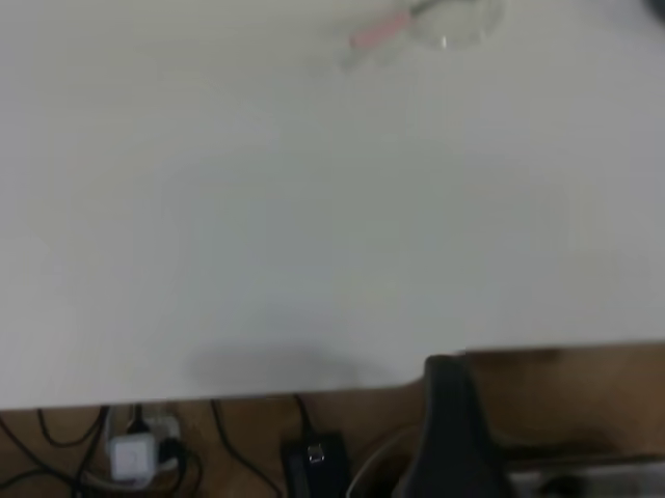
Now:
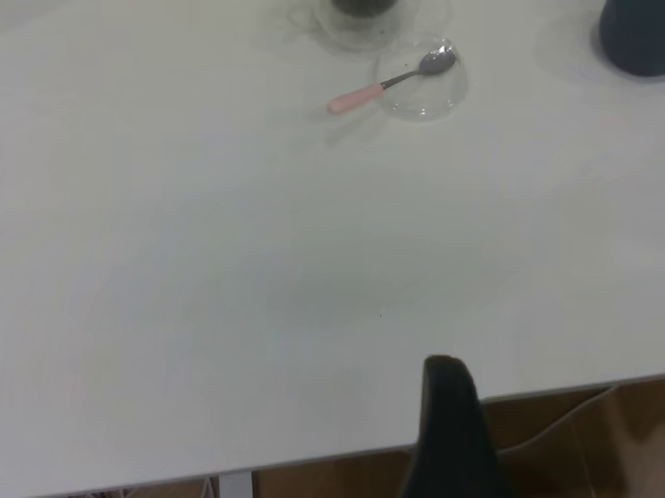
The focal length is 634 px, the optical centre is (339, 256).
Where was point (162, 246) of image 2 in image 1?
[161, 171]
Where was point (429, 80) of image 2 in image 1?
[461, 4]
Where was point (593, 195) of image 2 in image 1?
[609, 160]
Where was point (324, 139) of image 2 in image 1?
[340, 62]
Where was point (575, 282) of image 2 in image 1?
[573, 252]
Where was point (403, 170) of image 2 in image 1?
[420, 110]
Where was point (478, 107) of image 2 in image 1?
[509, 41]
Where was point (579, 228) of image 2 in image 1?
[588, 195]
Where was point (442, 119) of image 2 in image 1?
[468, 52]
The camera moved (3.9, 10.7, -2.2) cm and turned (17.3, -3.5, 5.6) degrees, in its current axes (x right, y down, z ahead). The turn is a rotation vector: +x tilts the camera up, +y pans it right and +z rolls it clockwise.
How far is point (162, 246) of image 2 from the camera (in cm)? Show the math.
Same point in image 1: (161, 171)
Lens distortion: small
Without the rotation = (161, 171) rotated by (-17.3, 3.5, -5.6) degrees = (203, 379)
Disparity in y = 379 - 246 = 133 px
Pixels from centre = 379 - 256 = 123 px
Depth = (focal length * move down - pixels from centre * move ahead) / disparity = (634 * 10.7 - 123 * (-2.2)) / 133 = (6783.8 - (-270.6)) / 133 = 7054.4 / 133 = 53.0 cm
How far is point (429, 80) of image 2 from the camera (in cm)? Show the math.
Same point in image 1: (461, 4)
Lens distortion: small
Without the rotation = (461, 4) rotated by (-17.3, 3.5, -5.6) degrees = (477, 194)
Disparity in y = 194 - 80 = 114 px
Pixels from centre = 194 - 256 = -62 px
Depth = (focal length * move down - pixels from centre * move ahead) / disparity = (634 * 10.7 - (-62) * (-2.2)) / 114 = (6783.8 - 136.4) / 114 = 6647.4 / 114 = 58.3 cm
